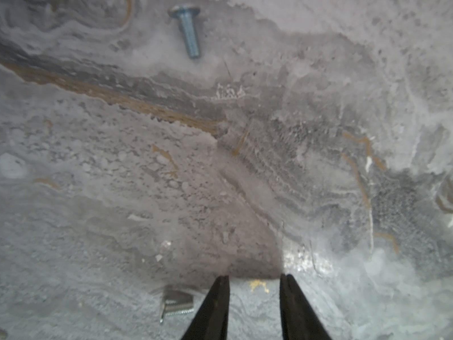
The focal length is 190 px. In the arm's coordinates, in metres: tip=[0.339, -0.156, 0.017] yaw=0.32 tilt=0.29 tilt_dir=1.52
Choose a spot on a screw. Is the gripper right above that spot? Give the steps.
Screw: pixel (184, 12)
Going straight down, the gripper lands at: (253, 275)
Error right in the picture ≈ -0.026 m
Error up in the picture ≈ 0.110 m
Picture right, in the arm's axes = (cos(yaw), sin(yaw)) = (cos(0.32), sin(0.32)) = (0.949, 0.315)
Picture up, in the arm's axes = (-sin(yaw), cos(yaw)) = (-0.315, 0.949)
Move = error right × picture right + error up × picture up = -0.026 × (0.949, 0.315) + 0.110 × (-0.315, 0.949) = (-0.059, 0.096) m
New position = tip + move = (0.339, -0.156) + (-0.059, 0.096) = (0.280, -0.060) m
Length of the move = √((-0.059)² + 0.096²) = 0.113 m
Lined up (within 0.02 m)? 0.113 ≥ 0.02, so no
